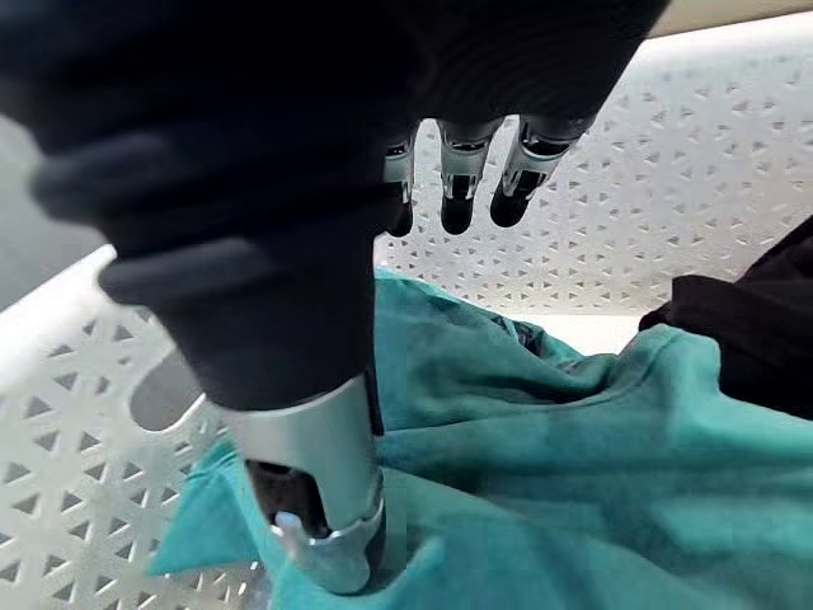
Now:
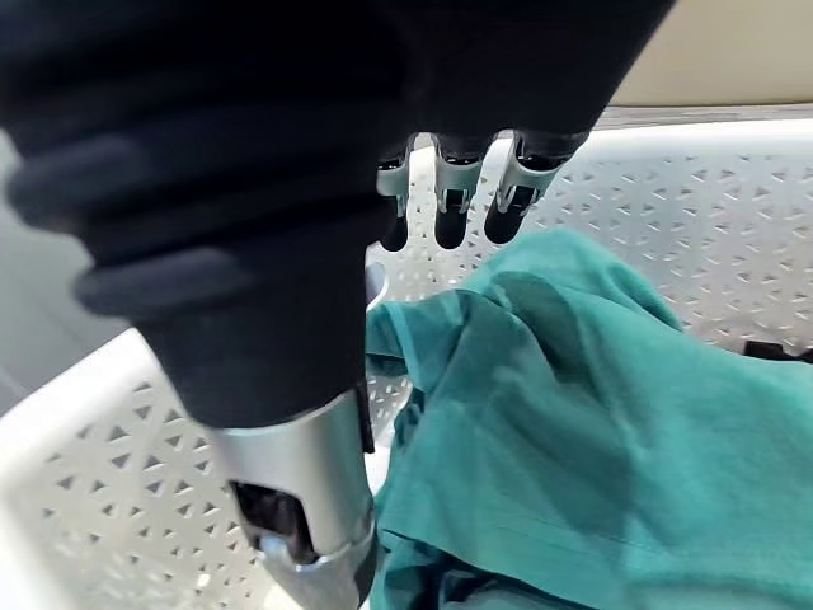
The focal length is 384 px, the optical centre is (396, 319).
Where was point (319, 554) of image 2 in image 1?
on the gripper
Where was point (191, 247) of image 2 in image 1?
on the gripper
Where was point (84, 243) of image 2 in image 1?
on the gripper
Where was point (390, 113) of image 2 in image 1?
on the gripper
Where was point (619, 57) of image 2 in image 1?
on the gripper
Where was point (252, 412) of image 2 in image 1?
on the gripper
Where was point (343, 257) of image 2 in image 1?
on the gripper
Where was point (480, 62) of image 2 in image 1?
on the gripper
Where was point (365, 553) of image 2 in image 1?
on the gripper
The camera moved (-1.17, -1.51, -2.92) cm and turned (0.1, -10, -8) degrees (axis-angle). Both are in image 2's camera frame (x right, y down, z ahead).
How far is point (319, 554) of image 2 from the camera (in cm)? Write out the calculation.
In image 1: it moves with the camera, so can't triangulate
Estimated depth ≈ 7.1 cm
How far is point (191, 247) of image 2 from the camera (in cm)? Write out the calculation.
In image 1: it moves with the camera, so can't triangulate
Estimated depth ≈ 4.5 cm
